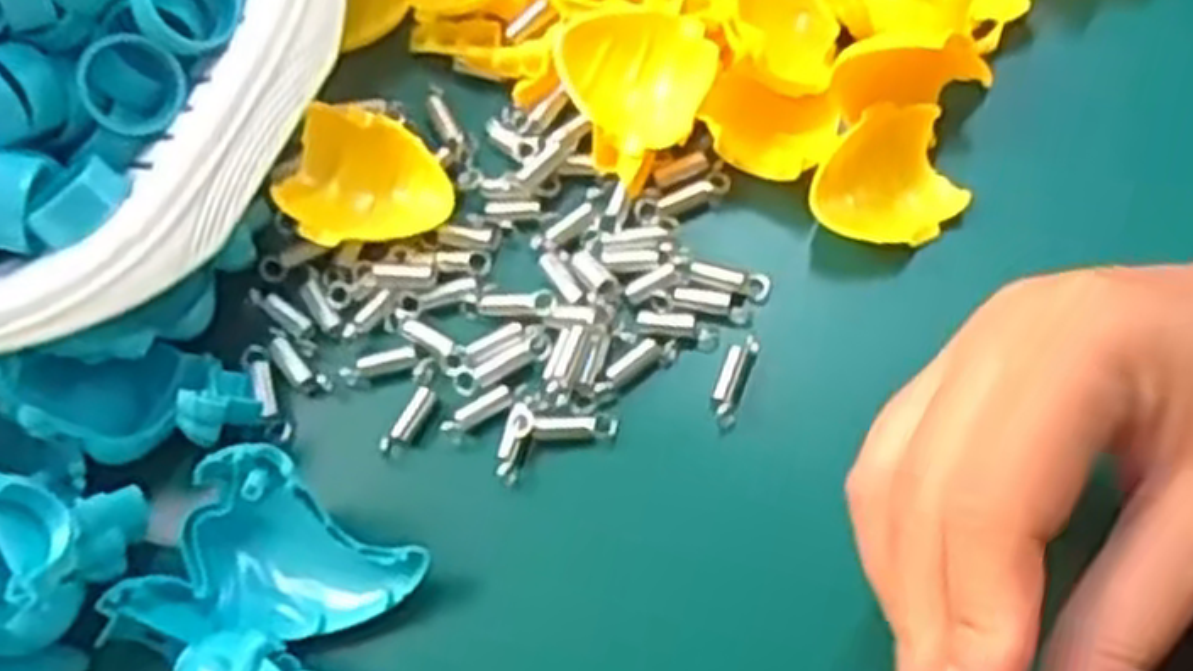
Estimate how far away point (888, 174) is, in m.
0.34
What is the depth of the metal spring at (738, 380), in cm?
34.1
